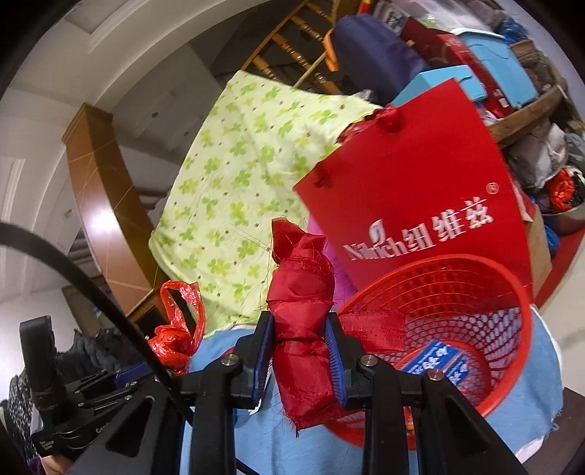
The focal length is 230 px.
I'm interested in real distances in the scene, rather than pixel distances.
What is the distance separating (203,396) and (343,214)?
0.320m

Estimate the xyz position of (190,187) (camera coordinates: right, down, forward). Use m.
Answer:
(-0.657, -0.434, 1.236)

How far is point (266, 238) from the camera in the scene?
1201mm

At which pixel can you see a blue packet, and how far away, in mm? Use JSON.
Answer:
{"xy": [442, 361], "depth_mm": 215}

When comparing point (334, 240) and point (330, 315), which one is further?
point (334, 240)

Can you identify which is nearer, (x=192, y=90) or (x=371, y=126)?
(x=371, y=126)

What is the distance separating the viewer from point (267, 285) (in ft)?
3.689

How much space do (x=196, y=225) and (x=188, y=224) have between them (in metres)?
0.062

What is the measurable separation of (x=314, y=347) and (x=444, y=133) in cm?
25.2

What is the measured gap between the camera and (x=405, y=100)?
44.3 cm

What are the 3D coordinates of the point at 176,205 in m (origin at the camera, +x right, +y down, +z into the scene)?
(-0.767, -0.332, 1.261)

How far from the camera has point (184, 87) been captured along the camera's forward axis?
202.3 centimetres

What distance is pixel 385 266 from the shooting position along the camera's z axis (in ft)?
1.110

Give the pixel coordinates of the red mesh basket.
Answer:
[512, 329]

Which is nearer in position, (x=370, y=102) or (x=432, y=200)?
(x=432, y=200)

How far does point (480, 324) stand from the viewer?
21.1cm

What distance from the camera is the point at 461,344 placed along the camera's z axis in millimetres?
248

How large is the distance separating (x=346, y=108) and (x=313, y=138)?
0.527ft

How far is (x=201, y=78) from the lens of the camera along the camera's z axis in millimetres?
2071
